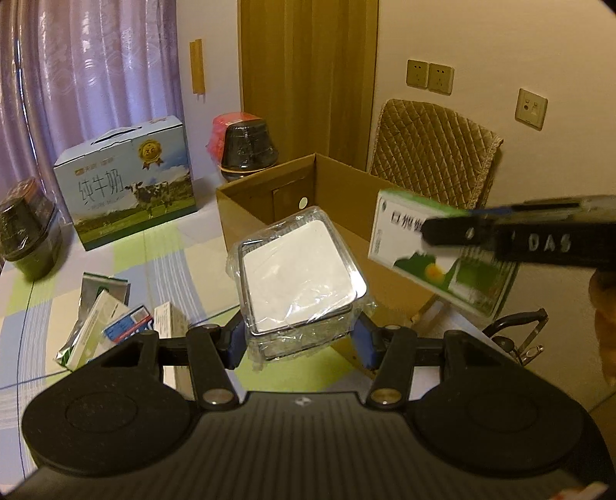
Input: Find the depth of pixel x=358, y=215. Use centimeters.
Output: 50.5
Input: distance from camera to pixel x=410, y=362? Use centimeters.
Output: 7.5
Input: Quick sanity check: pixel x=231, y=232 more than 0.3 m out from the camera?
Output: Yes
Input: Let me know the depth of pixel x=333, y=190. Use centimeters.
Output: 52.4
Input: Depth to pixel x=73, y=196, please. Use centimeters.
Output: 41.3
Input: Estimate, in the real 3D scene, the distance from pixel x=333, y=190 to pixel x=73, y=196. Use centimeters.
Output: 50.4
